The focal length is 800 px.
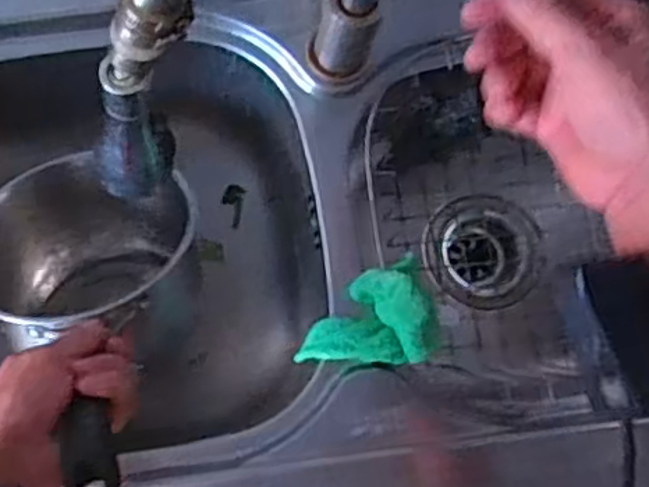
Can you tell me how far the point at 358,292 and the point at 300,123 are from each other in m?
0.140

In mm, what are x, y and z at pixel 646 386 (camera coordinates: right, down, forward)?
(132, 60, 367)

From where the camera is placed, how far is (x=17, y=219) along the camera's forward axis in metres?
0.602

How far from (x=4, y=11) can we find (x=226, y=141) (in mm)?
235

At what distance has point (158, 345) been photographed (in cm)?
65.4

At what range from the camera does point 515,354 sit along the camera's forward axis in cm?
71.8

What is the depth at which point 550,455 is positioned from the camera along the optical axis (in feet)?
2.384

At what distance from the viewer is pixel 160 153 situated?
0.484 m

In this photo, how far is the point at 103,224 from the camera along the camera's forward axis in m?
0.671

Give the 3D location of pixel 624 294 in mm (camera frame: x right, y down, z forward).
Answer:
(122, 21, 364)

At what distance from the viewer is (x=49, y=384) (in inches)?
16.99

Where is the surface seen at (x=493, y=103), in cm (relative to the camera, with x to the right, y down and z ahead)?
(8.5, -7.4, 44.1)

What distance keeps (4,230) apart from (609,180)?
0.428 m

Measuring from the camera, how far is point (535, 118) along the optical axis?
45.5 cm

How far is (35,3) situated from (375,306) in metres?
0.368

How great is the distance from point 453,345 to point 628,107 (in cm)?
35.4

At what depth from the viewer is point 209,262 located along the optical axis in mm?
761

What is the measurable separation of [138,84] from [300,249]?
34.0 centimetres
